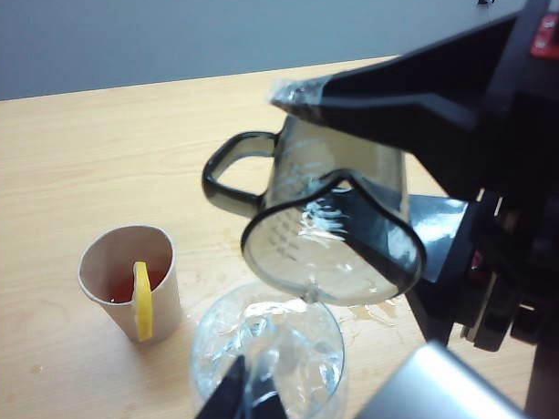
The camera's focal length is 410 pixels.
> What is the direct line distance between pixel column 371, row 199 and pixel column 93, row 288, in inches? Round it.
Approximately 11 in.
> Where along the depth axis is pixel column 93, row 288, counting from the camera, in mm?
Somewhere near 335 mm.
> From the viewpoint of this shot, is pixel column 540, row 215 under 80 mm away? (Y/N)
N
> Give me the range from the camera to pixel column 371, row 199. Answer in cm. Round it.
Roughly 13 cm from the viewpoint.
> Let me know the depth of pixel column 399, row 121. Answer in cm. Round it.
11 cm.
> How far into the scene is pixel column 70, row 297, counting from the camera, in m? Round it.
It's about 0.41 m away.
